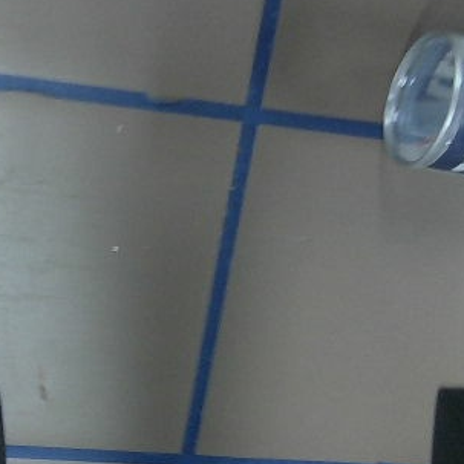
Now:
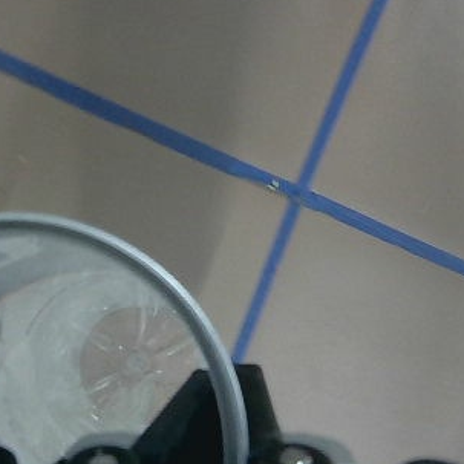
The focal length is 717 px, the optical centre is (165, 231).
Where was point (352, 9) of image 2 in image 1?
out of view
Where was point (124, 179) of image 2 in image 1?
out of view
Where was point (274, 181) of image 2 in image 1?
out of view
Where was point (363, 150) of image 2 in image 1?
out of view
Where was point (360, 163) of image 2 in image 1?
out of view
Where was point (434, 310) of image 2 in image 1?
out of view
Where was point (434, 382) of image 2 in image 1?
out of view
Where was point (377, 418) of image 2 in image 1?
out of view
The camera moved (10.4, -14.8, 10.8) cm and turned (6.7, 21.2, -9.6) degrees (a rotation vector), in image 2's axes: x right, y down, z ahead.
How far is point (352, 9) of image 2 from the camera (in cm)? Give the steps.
In image 1: out of view, so can't triangulate
Estimated depth: about 40.1 cm
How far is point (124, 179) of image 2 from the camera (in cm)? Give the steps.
In image 1: out of view, so can't triangulate
Estimated depth: about 36.6 cm
